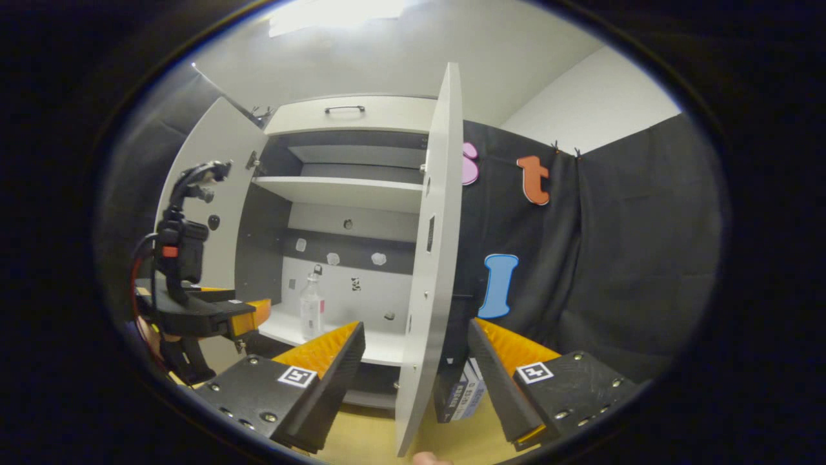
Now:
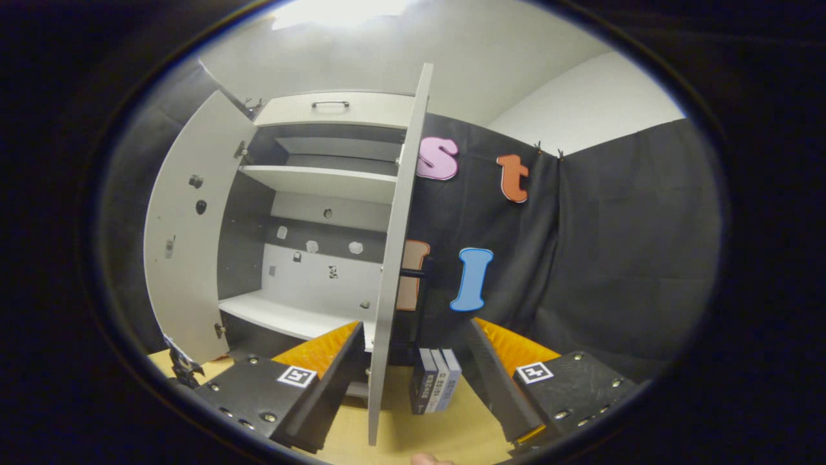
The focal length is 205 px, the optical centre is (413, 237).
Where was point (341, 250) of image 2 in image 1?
[363, 261]
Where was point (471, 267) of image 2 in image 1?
[496, 273]
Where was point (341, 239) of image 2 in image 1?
[363, 250]
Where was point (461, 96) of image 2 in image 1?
[471, 97]
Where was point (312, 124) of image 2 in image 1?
[326, 132]
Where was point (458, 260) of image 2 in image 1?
[484, 267]
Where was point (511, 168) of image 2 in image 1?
[531, 170]
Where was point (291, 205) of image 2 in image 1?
[309, 216]
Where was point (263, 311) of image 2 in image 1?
[283, 326]
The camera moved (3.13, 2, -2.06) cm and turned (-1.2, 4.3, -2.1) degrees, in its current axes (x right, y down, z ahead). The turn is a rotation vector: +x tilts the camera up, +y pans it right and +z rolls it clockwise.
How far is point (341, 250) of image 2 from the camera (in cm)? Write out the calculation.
Match in image 1: (363, 261)
Lens distortion: small
With the camera's turn undone = (363, 261) rotated by (1.2, -4.3, 2.1) degrees = (346, 255)
Disparity in x = 346 - 341 = 5 px, too small to triangulate
Estimated depth ≈ 71.1 cm
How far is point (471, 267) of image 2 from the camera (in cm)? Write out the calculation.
Match in image 1: (496, 273)
Lens distortion: small
With the camera's turn undone = (496, 273) rotated by (1.2, -4.3, 2.1) degrees = (477, 270)
Disparity in x = 477 - 471 = 6 px, too small to triangulate
Estimated depth ≈ 80.2 cm
